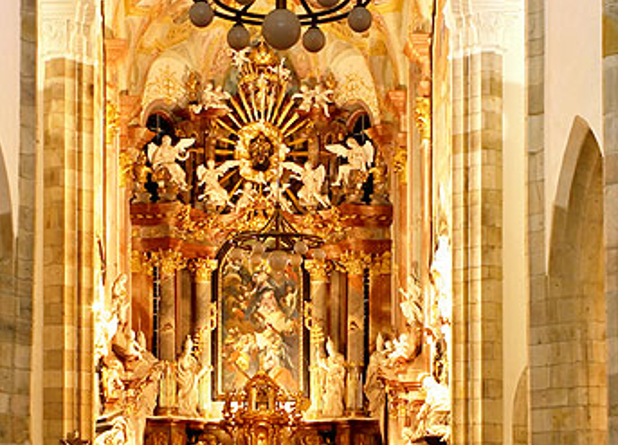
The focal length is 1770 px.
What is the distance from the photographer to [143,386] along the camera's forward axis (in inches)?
1264

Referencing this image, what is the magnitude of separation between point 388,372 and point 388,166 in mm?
6118

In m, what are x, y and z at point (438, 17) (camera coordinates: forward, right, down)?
(29.18, 2.13, -3.38)

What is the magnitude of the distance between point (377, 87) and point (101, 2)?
10516 millimetres

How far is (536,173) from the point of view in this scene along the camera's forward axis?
18.8 m

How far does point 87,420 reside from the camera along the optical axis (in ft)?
77.1

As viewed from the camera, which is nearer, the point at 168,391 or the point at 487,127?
the point at 487,127

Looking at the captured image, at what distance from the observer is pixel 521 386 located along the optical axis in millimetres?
22864

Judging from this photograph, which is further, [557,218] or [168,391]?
[168,391]

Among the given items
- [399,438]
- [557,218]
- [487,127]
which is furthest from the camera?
[399,438]

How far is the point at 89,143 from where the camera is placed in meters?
24.2

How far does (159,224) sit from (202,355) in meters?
2.89

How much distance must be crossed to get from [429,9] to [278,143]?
764 cm

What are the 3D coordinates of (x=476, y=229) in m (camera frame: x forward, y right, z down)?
(23.91, 2.26, 0.10)

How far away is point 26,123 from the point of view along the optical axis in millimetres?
20109

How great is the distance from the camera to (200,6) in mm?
14228

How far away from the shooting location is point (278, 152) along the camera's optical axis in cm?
3734

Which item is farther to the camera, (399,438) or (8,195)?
(399,438)

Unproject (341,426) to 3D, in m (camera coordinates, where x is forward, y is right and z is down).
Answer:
(36.16, 0.66, 4.15)

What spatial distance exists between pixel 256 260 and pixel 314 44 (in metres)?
22.5

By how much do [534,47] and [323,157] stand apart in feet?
61.8

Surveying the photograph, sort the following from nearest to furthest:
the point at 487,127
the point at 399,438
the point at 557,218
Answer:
the point at 557,218 < the point at 487,127 < the point at 399,438

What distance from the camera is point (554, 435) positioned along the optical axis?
18106 millimetres
